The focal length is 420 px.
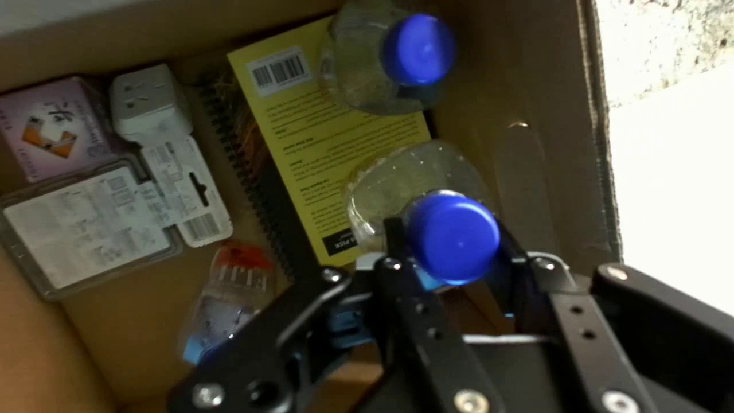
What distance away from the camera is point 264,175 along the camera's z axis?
1.299ft

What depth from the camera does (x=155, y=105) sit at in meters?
0.321

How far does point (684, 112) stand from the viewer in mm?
395

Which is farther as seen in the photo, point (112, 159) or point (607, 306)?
point (112, 159)

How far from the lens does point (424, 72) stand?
0.184 metres

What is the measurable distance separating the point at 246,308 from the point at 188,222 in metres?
0.127

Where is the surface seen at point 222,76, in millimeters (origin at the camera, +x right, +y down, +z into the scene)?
(-129, -115, 368)

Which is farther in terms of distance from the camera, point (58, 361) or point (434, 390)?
point (58, 361)

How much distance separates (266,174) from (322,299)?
304mm

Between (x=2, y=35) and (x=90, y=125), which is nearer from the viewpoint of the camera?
(x=2, y=35)

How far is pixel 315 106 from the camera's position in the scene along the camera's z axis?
361mm

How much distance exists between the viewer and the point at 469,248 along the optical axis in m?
0.147

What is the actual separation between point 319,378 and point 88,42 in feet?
0.640

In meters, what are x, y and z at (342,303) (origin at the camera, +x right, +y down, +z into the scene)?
(-0.008, 0.026, 0.114)

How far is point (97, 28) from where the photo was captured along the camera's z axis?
181 mm

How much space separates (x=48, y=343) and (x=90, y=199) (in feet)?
0.437

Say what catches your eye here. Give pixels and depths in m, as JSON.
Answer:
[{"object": "blue cap", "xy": [453, 238], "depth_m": 0.147}]

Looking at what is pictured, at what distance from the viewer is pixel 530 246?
258 mm
